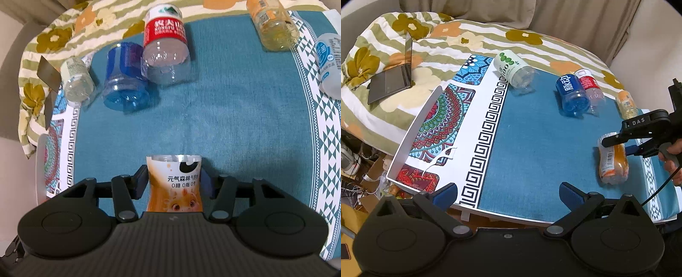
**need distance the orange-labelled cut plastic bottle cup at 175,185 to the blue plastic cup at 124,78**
Just about 13.4 cm.

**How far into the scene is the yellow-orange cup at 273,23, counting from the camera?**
Roughly 12.7 cm from the viewpoint.

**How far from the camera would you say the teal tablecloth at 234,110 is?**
18.0 cm from the camera.

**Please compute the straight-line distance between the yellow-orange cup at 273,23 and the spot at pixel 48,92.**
My estimate is 108.2 cm.

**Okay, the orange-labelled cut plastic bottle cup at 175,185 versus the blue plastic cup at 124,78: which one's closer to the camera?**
The orange-labelled cut plastic bottle cup is the nearer one.

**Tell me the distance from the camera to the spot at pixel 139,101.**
20.9 cm from the camera.

